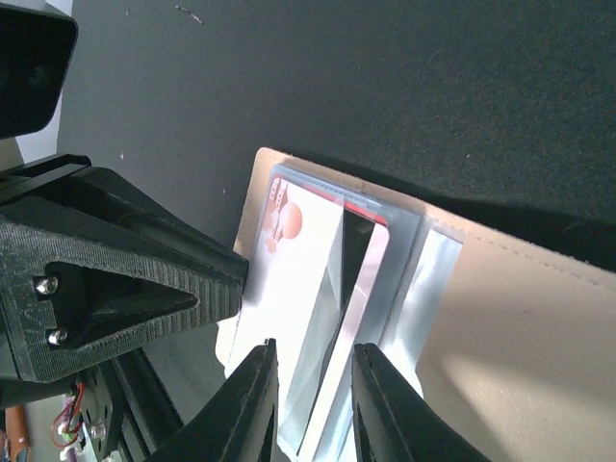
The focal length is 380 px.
(1) How far into the scene is pixel (162, 109), counting from the camera (cm)?
Solution: 24.5 cm
(2) How far away does pixel (384, 166) sit from the point where this was shot (cm)?
Solution: 12.0 cm
(3) Depth to pixel (356, 387), please. Report lengths in cm.
Solution: 9.2 cm
(4) If you measured from the camera, would pixel (523, 445) or pixel (334, 82) be closer?
Solution: pixel (523, 445)
